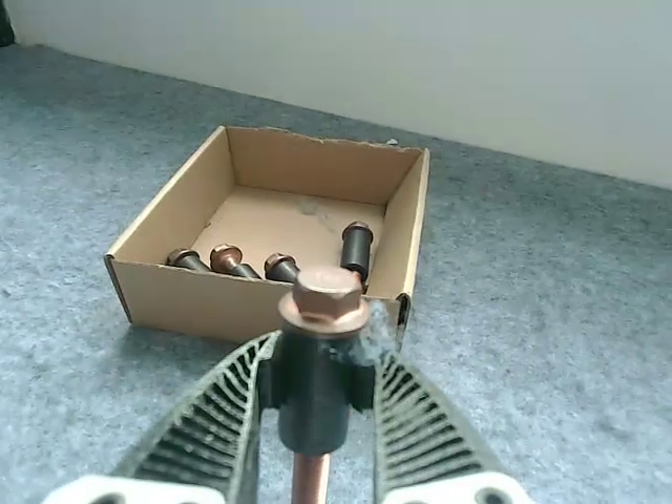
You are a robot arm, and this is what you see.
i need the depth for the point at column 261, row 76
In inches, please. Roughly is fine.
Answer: It's about 20 inches away.
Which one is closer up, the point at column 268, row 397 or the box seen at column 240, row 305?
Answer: The nearer one is the point at column 268, row 397.
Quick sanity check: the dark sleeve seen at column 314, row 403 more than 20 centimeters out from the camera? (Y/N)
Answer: N.
